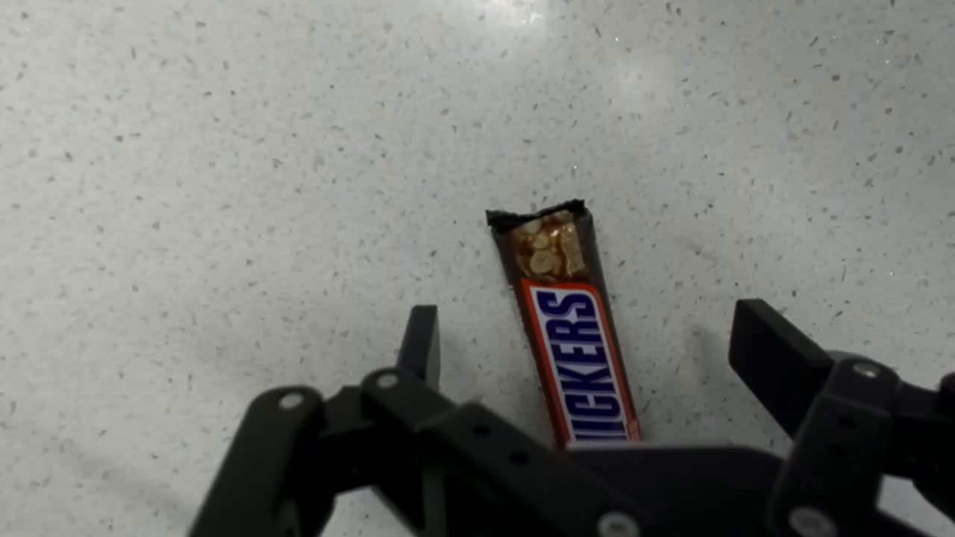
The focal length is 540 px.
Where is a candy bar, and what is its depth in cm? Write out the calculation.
Location: (571, 329)
Edge pixels: (526, 333), (610, 314)
Size in the image = √((610 - 526)² + (333 - 314)²) = 86 px
True size ≈ 2.9 cm
Distance from the camera = focal length · true size / size in the image = 540 · 2.9 / 86 = 18.2 cm
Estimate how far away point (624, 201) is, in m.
0.196
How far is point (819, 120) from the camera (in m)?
0.191
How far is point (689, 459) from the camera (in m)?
0.091
